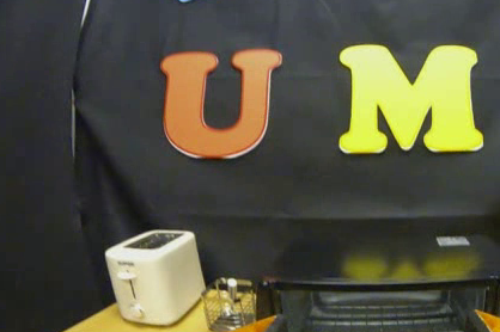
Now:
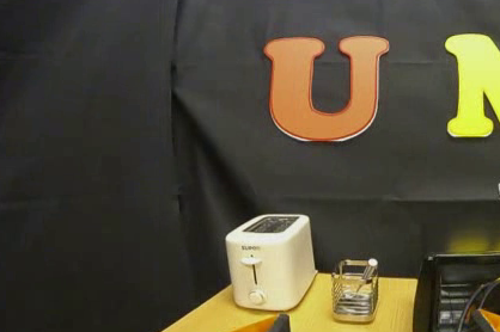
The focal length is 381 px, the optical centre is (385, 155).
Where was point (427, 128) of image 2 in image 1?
[319, 143]
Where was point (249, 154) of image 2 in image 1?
[144, 170]
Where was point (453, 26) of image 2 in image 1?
[350, 37]
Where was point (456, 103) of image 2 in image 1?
[349, 117]
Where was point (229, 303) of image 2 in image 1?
[116, 317]
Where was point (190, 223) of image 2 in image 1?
[92, 238]
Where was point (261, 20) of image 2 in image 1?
[161, 35]
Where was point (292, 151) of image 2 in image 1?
[184, 167]
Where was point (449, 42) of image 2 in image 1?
[343, 54]
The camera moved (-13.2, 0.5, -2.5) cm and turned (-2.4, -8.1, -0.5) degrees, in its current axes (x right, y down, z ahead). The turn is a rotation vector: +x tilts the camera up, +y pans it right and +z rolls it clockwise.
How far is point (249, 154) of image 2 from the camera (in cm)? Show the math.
Same point in image 1: (144, 170)
Lens distortion: too large to triangulate
Depth ≈ 90.1 cm
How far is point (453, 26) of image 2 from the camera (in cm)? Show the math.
Same point in image 1: (350, 37)
Lens distortion: too large to triangulate
Depth ≈ 88.4 cm
